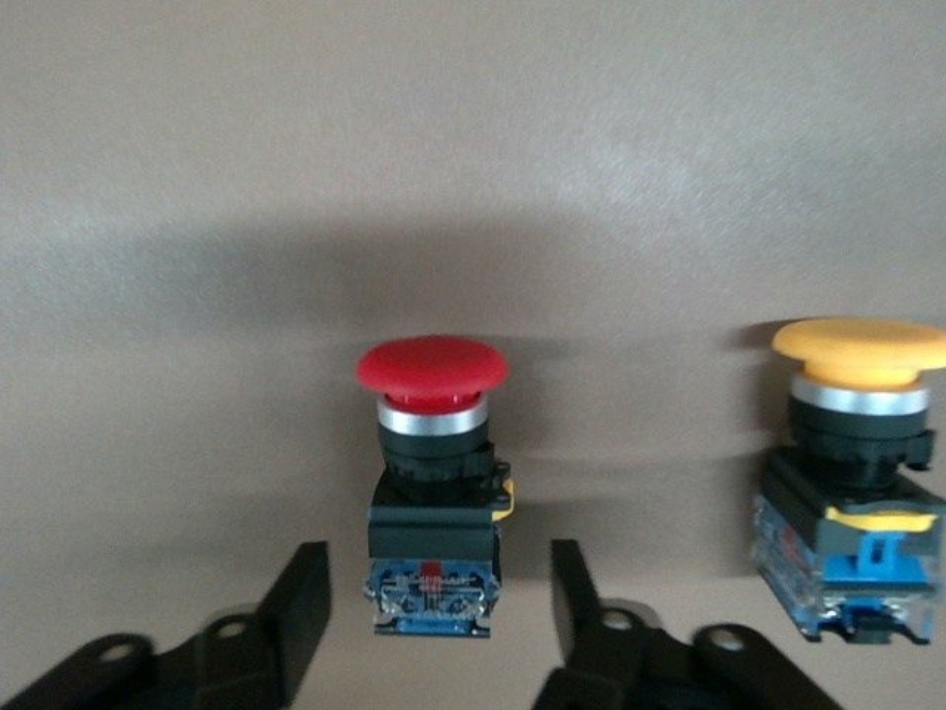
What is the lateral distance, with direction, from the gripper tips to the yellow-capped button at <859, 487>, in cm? 10 centimeters right
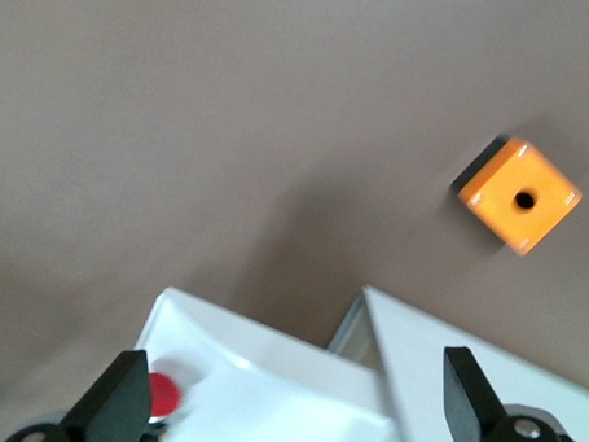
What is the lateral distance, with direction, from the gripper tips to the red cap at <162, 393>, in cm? 11 centimeters left
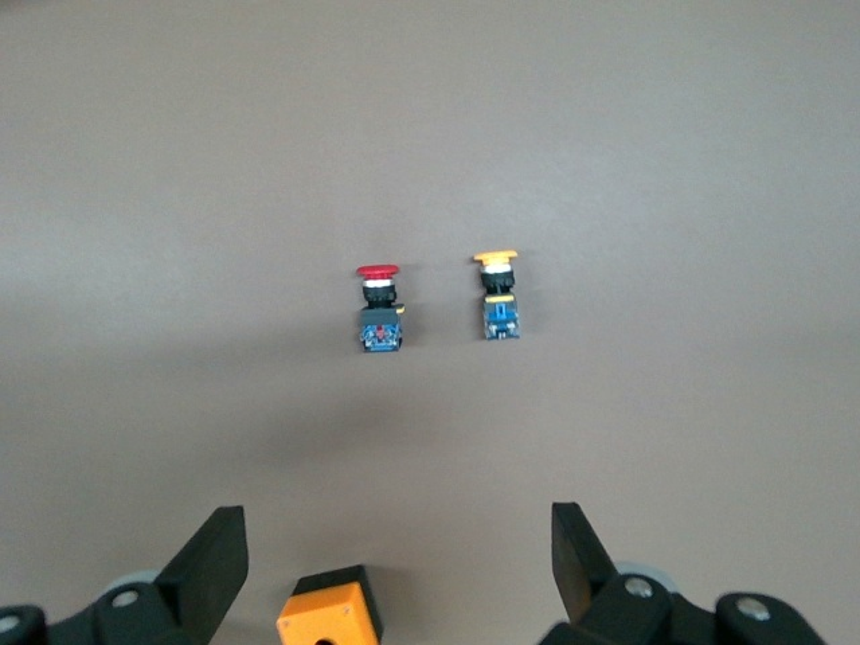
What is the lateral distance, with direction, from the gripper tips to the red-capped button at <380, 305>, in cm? 3 centimeters left
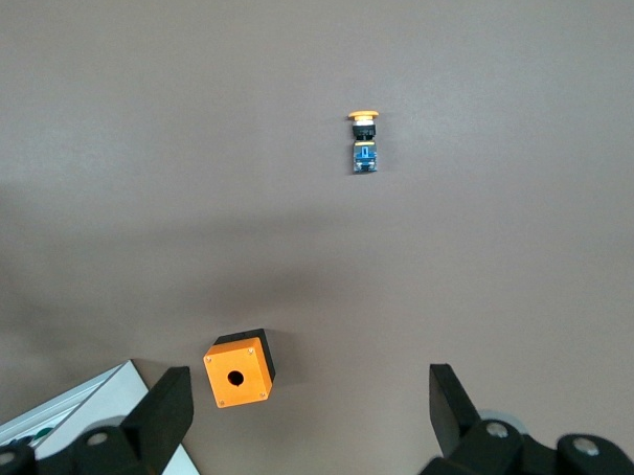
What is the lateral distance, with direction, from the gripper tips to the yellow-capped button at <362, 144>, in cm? 5 centimeters right
